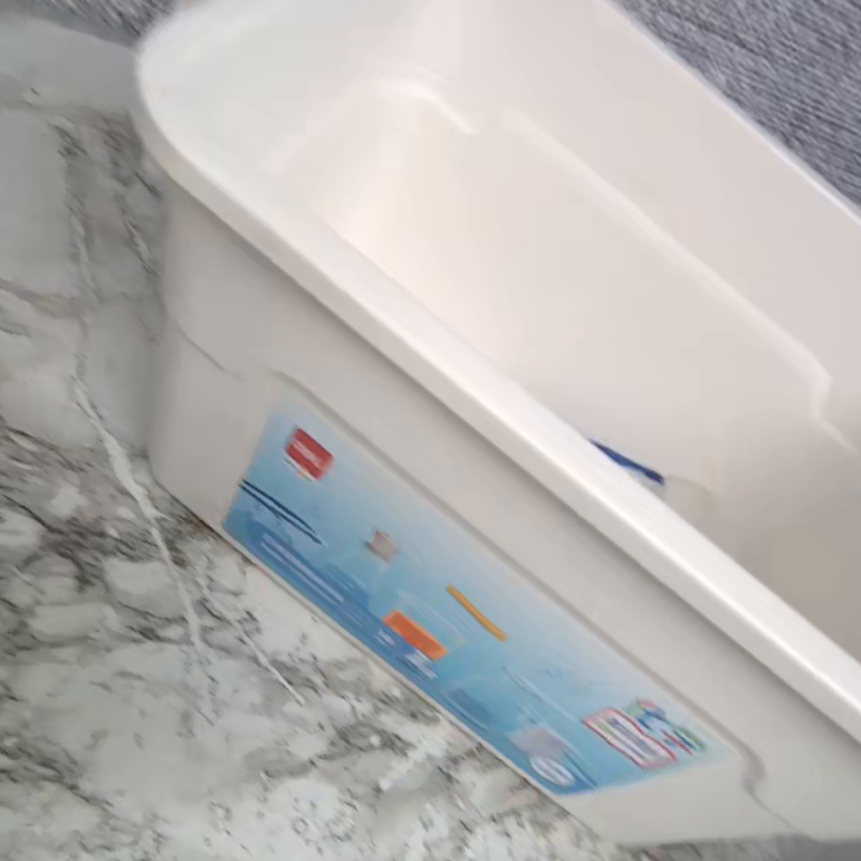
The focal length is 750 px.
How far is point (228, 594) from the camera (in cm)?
32.2
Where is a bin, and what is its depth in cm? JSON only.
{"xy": [504, 264], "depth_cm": 37.8}
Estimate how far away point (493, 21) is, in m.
0.324
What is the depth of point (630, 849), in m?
0.344
